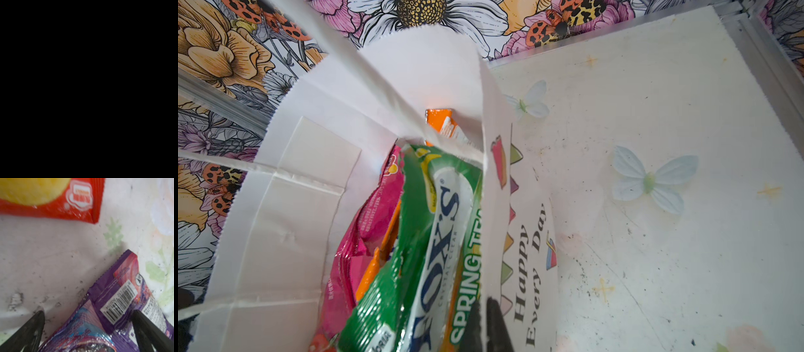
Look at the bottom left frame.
- How far off is the yellow circle at <27, 197> from the hand's fingertips (millimeters)?
= 99
- Does the packet at <120, 305> lie on the left-hand or right-hand side of the gripper?
= right
- From the end effector's own viewpoint, up or down to point at the packet at <120, 305>?
= up
